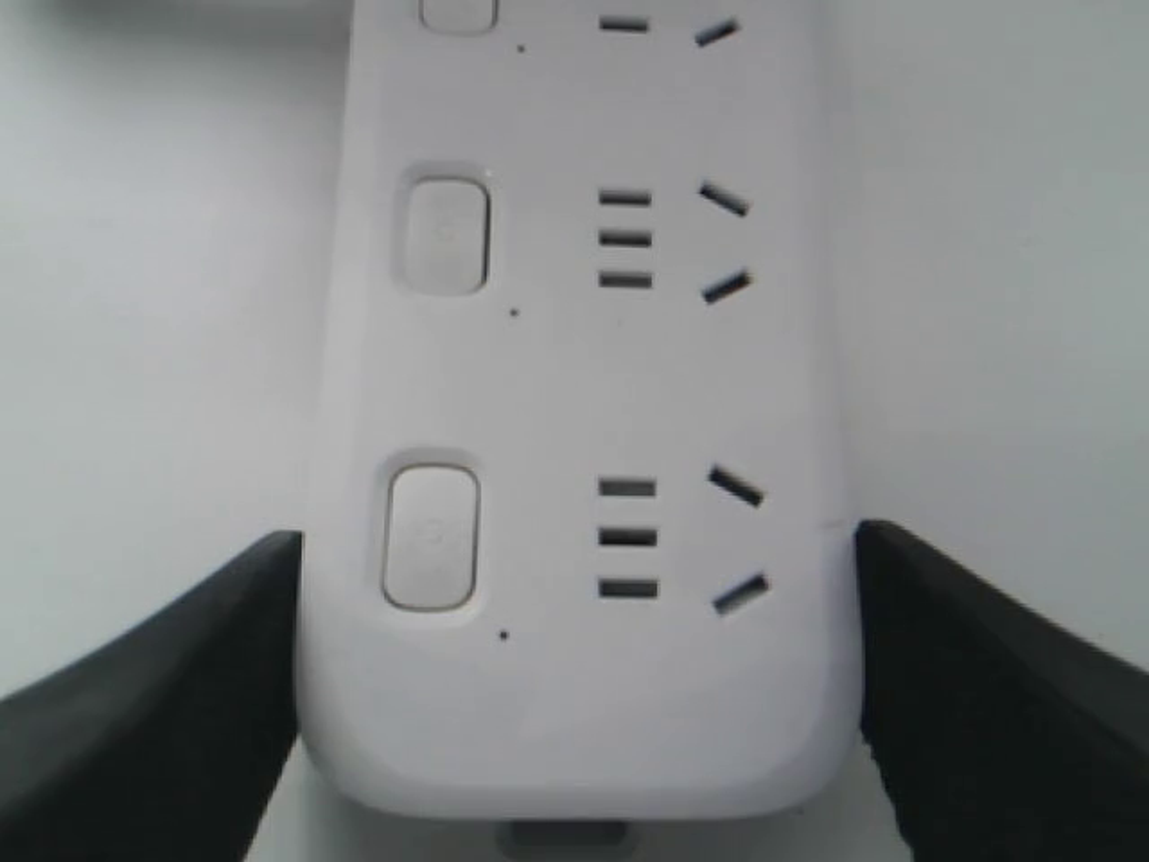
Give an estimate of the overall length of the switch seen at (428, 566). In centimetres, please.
1.6 centimetres
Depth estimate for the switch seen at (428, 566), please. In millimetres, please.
100 millimetres
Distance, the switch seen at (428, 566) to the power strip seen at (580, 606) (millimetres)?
18 millimetres
